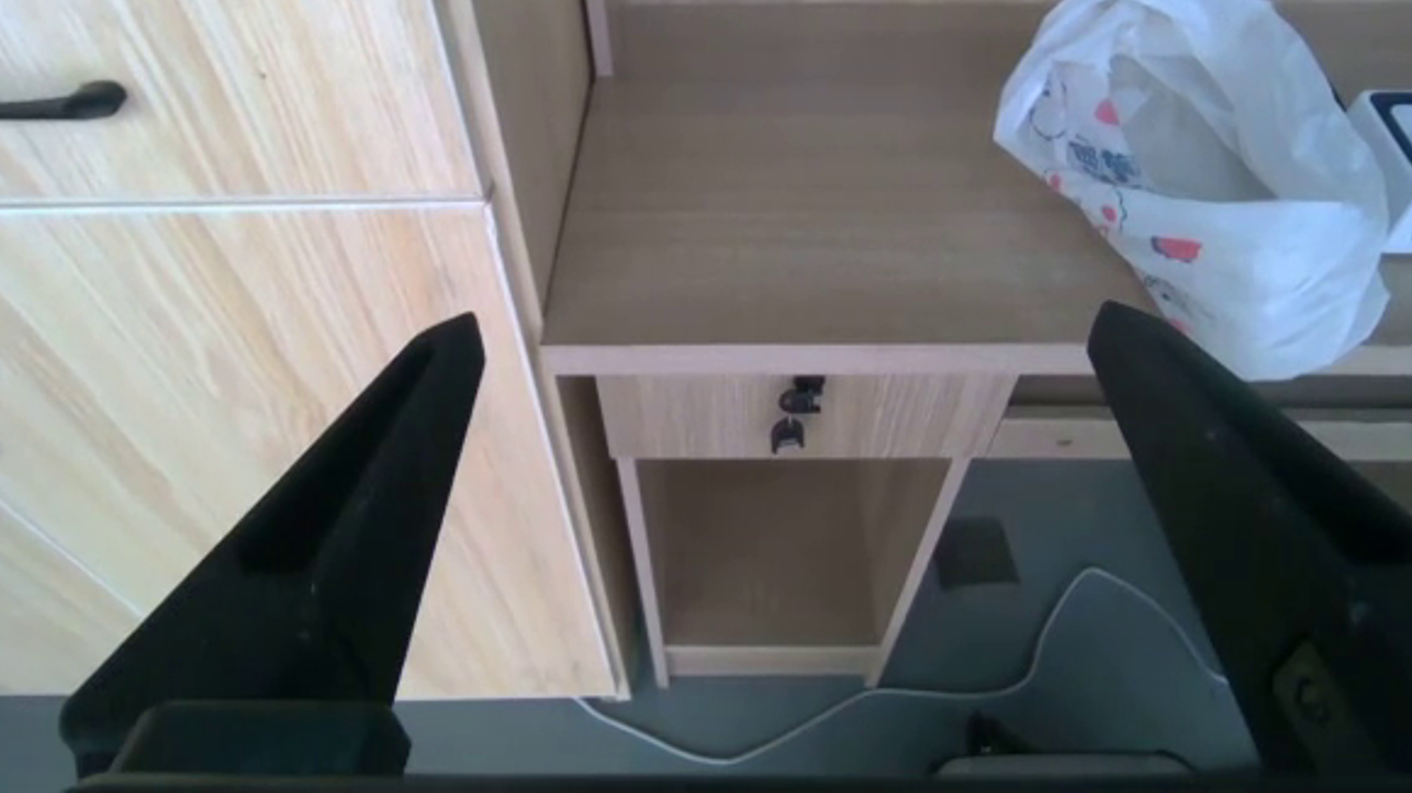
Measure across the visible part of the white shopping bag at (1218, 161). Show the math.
Actual size ~ 31.7 cm
Edge pixels: (1064, 0), (1376, 325)
Size in pixels = sqrt((1376 - 1064)**2 + (325 - 0)**2) = 451 px
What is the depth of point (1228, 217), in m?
0.45
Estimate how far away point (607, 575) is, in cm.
79.9
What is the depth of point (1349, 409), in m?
0.60
